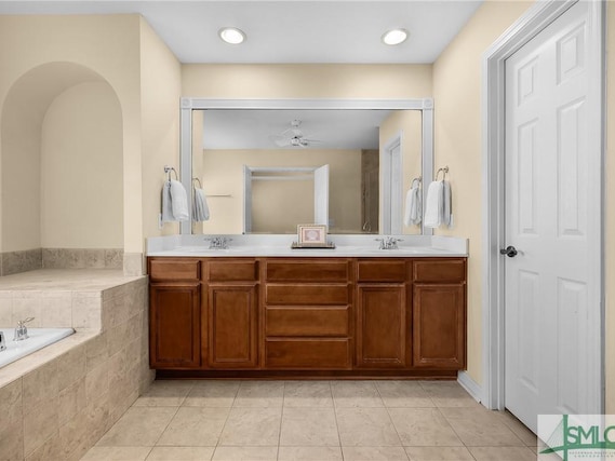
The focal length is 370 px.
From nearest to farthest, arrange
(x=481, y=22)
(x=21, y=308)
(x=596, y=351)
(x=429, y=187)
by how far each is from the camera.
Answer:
1. (x=596, y=351)
2. (x=21, y=308)
3. (x=481, y=22)
4. (x=429, y=187)

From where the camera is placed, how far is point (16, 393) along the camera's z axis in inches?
51.7

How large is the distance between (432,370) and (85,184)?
283 centimetres

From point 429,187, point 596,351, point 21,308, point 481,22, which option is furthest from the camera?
point 429,187

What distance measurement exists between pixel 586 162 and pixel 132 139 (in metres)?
2.39

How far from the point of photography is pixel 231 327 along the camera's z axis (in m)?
2.49

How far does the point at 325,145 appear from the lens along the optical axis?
307 cm

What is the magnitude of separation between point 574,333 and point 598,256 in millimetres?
443

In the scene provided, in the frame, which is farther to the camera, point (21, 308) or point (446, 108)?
point (446, 108)

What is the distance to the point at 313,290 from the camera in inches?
98.3

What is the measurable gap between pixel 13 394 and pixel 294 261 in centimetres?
157

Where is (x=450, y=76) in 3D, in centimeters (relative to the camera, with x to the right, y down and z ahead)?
(102, -111, 270)

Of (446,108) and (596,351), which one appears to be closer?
(596,351)

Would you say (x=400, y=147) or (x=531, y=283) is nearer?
(x=531, y=283)

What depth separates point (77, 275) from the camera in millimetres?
2403

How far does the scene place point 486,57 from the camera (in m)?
2.16

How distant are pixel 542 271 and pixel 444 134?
1.35 metres

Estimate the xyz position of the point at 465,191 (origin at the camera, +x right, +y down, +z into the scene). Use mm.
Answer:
(1035, -255, 2471)

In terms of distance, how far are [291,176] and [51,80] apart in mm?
1794

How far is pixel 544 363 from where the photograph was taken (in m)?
1.84

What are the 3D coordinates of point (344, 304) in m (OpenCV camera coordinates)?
(0.24, 0.50, 2.50)

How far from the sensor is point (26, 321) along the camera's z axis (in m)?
1.78

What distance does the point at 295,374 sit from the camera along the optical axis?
8.49 ft
